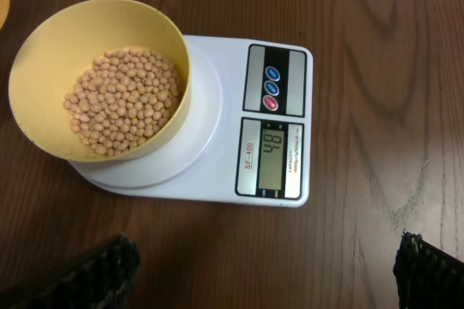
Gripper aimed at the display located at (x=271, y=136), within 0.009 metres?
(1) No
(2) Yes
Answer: 1
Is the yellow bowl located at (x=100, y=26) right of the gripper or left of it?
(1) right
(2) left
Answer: 2
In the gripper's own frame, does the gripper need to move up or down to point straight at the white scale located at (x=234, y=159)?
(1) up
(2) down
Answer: 2
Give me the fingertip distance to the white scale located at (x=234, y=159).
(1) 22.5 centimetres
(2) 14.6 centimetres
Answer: 2
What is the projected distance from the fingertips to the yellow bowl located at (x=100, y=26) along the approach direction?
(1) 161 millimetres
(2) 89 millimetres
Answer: 1
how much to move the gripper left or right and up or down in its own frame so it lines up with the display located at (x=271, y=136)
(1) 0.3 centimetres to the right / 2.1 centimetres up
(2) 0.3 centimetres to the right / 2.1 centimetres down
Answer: 2
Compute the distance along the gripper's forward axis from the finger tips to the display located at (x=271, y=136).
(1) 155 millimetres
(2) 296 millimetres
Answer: 1
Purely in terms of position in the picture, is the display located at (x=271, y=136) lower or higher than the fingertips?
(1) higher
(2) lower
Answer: 1
